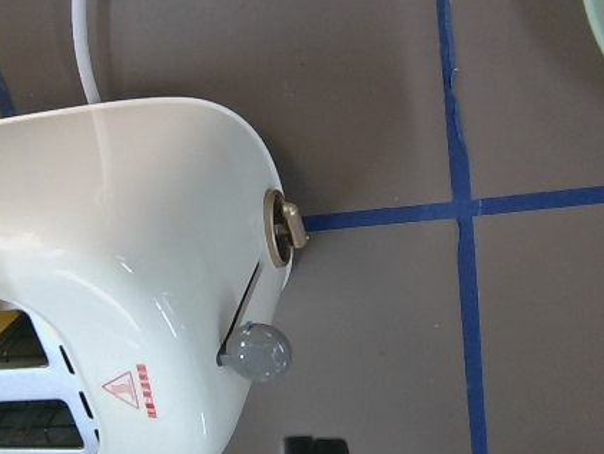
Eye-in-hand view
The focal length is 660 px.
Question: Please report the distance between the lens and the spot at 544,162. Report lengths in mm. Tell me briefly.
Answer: 342 mm.

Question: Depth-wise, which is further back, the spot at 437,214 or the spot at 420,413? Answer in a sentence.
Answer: My answer is the spot at 420,413.

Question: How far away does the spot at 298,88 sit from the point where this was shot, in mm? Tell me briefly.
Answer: About 342 mm.

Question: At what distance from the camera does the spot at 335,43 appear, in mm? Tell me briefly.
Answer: 329 mm or so.

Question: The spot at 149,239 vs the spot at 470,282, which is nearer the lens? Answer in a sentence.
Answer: The closer one is the spot at 149,239.

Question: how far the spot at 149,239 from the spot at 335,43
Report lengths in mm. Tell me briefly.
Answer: Estimated: 151 mm.

